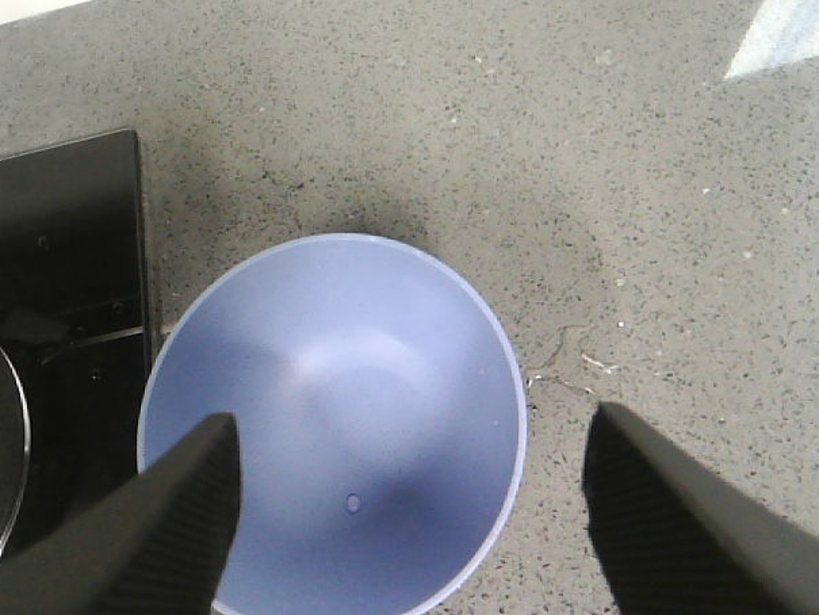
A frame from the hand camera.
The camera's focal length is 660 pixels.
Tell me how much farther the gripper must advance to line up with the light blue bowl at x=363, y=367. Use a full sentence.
Along the gripper's pointing direction, the light blue bowl at x=363, y=367 lies ahead of the fingertips by 18.5 cm.

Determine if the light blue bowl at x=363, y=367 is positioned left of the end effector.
Yes.

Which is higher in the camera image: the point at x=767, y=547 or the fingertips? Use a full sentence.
In the camera image, the fingertips appear higher than the point at x=767, y=547.

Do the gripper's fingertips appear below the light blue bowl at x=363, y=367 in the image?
Yes.

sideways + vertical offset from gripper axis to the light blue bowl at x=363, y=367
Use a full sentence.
Move the gripper 2.4 cm to the left and 8.3 cm down.

